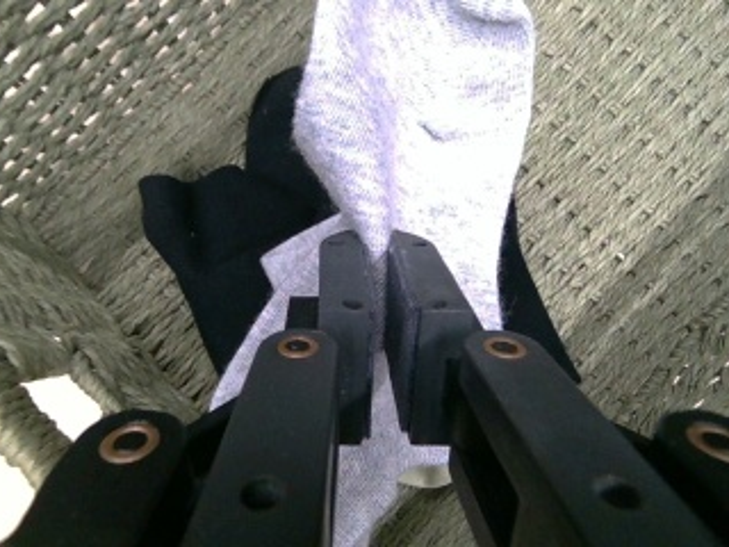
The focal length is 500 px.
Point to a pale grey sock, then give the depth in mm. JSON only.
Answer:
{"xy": [427, 103], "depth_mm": 156}

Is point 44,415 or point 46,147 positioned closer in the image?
point 44,415

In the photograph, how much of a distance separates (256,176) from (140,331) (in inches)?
3.52

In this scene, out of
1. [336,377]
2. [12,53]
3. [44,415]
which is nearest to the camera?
[336,377]

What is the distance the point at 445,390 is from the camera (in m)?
0.086

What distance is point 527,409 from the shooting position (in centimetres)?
6.3

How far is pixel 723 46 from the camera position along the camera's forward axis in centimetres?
24.3

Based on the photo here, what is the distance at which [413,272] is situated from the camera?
98mm

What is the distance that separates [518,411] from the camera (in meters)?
0.063

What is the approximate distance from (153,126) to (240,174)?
6.5 centimetres

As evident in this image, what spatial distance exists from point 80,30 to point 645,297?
0.254 m

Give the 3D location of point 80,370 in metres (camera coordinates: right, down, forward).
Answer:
(-0.091, 0.031, 0.153)

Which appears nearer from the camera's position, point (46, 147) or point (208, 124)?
point (46, 147)

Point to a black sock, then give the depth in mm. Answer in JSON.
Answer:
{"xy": [222, 229], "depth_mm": 191}

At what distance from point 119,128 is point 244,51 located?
0.229ft

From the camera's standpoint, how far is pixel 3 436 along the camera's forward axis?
0.353 feet

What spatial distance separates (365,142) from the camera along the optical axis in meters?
0.119

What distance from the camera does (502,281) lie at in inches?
8.18

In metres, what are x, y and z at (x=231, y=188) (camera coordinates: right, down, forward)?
(-0.054, -0.035, 0.198)
